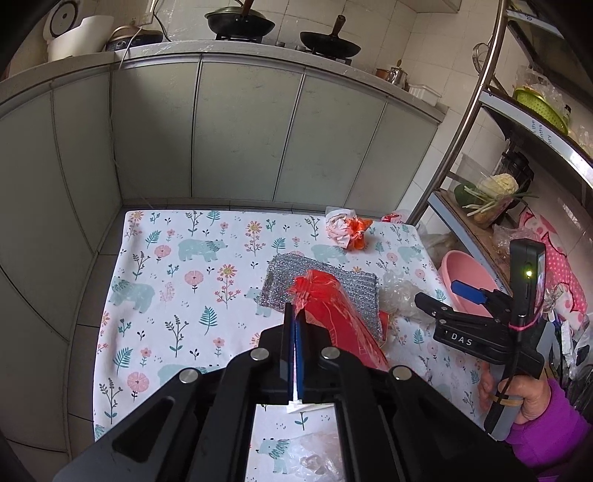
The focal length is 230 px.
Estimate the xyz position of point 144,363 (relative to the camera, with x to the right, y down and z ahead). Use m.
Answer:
(-0.144, 0.107, 0.165)

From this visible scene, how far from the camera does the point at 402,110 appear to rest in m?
0.840

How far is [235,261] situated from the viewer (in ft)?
0.924

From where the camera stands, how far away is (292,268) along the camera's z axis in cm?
23.7

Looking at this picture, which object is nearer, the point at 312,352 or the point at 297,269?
the point at 312,352

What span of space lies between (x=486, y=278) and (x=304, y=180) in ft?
2.887

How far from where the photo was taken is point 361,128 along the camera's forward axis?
2.952 ft

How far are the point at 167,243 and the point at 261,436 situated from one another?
25.2cm

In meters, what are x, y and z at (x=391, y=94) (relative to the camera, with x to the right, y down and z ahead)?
(0.433, -0.700, 0.770)

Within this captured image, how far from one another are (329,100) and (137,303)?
94.4 cm

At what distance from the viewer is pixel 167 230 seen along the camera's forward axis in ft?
0.919

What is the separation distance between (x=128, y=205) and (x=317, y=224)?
1.040 m

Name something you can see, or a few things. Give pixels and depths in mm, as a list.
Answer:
- red wrapper (335,315): 130 mm

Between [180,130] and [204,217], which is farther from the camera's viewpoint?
[180,130]

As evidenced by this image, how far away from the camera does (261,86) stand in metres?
0.689

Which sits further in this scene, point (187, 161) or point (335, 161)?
point (335, 161)

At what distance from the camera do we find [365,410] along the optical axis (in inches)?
1.97

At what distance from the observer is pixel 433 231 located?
1.046 metres
